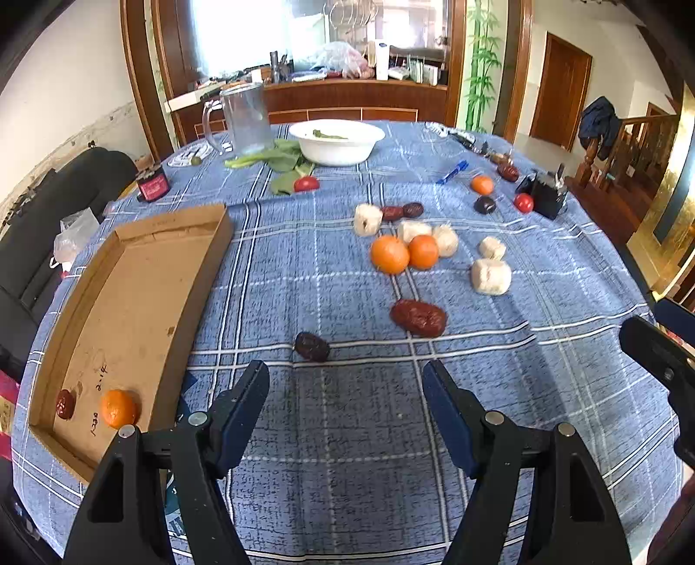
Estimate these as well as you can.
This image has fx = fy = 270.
How many inches is the bigger red date from the camera along each axis? The axes are x right, y down, z forward; give signed x, y, z.
2.1, 0.8, 7.6
Where would the dark plum be in the camera's coordinate system (x right, y down, z forward)? Give x, y, z in inches.
7.1, -4.5, 11.8
